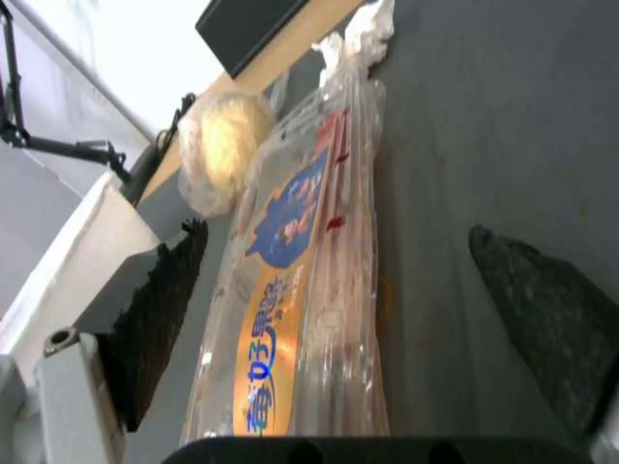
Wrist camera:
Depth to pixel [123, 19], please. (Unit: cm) 72.7 cm
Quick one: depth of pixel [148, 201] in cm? 59.7 cm
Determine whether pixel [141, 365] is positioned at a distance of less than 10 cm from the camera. Yes
